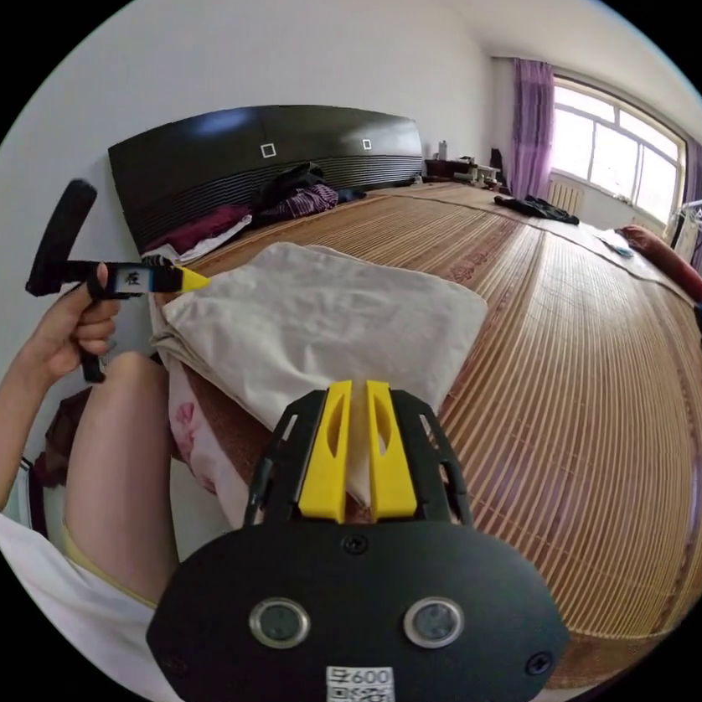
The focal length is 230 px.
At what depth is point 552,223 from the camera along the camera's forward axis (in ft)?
2.497

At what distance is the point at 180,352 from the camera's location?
0.296 m

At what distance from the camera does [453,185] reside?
56.39 inches

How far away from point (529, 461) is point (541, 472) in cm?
1.8

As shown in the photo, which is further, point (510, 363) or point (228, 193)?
point (228, 193)

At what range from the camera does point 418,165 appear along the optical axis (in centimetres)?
167.9

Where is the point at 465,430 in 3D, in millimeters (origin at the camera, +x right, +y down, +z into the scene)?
(113, 78, 209)

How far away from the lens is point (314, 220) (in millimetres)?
770

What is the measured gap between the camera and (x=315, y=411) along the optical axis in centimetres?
9.4

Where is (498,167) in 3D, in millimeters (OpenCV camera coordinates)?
(2313, -2957, 2635)

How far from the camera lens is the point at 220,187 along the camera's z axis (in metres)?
0.898

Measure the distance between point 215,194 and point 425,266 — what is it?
1.102m

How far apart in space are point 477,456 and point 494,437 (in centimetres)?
2.9

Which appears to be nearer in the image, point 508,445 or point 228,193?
point 508,445

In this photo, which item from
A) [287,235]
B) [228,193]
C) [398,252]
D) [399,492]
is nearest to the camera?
[399,492]

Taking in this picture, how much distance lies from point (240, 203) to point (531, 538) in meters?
1.457

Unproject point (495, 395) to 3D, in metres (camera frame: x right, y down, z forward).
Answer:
(0.161, 0.049, 0.230)

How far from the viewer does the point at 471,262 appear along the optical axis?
46.0cm

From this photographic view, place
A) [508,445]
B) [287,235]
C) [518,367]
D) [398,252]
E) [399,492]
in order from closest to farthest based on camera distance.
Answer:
[399,492]
[508,445]
[518,367]
[398,252]
[287,235]

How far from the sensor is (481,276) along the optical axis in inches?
16.32

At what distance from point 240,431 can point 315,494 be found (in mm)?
205

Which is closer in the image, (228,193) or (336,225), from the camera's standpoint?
(336,225)
